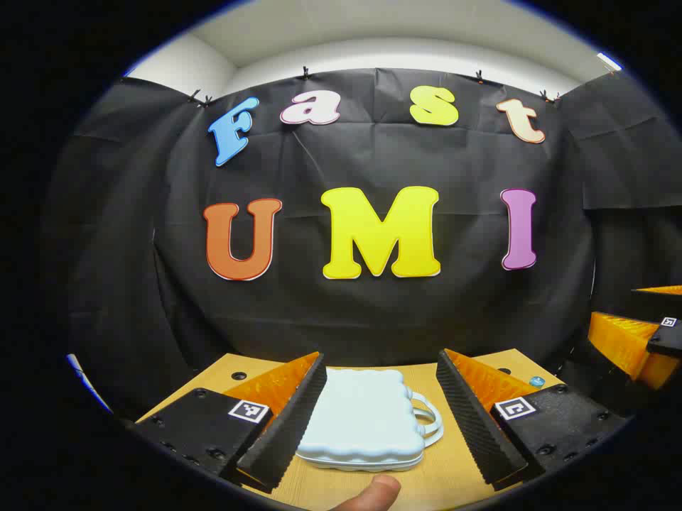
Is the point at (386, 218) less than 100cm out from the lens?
Yes

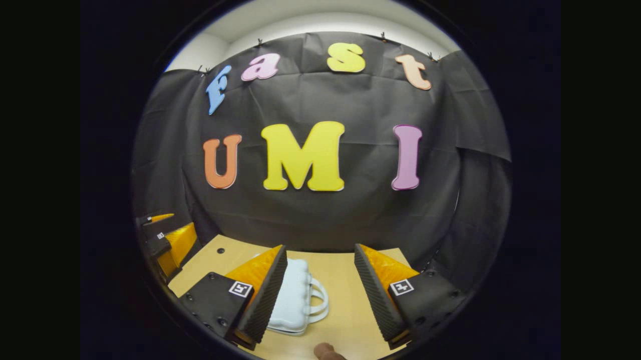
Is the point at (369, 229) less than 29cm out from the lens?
No

